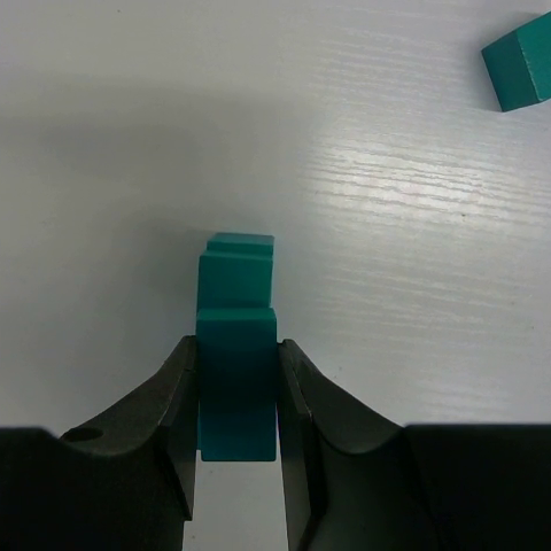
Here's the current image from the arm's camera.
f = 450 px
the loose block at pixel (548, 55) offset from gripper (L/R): 9.9 centimeters to the right
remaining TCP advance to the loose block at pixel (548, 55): 6.5 centimeters
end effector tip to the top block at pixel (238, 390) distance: 1.5 centimeters
